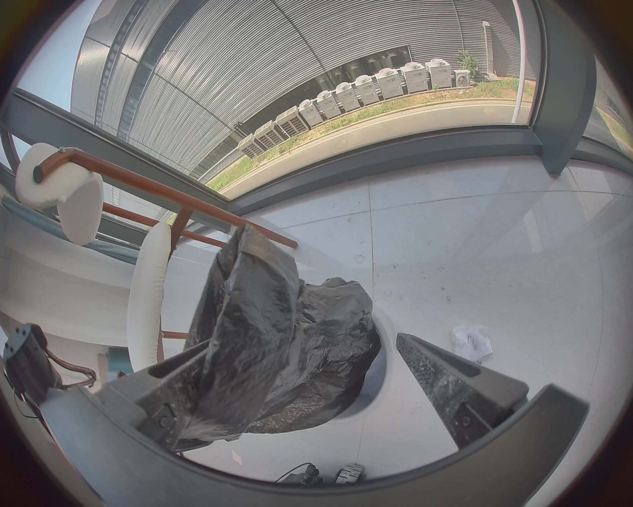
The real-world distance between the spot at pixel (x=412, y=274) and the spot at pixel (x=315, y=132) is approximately 55.7cm.
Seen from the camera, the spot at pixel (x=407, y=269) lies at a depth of 42.0cm.
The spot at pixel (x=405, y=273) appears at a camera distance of 42.0cm.
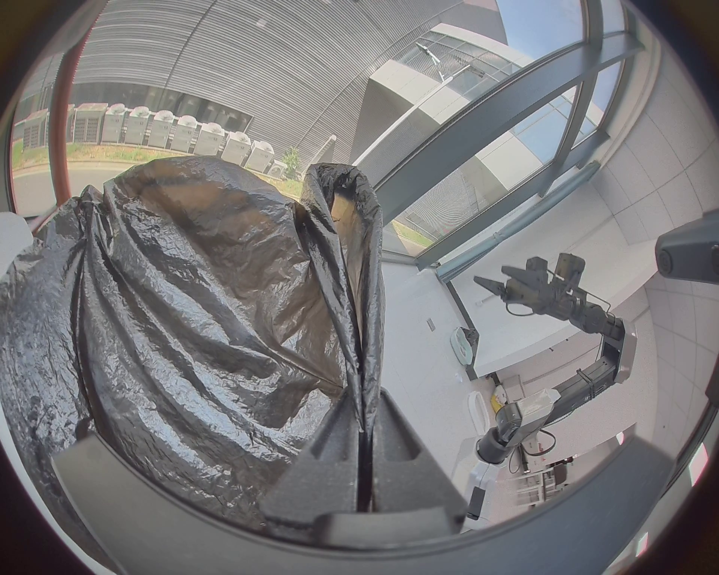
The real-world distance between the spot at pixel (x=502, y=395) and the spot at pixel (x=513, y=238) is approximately 231.2cm.
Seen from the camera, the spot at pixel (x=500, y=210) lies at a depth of 167.9cm.
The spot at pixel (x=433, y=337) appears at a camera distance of 162.8cm.
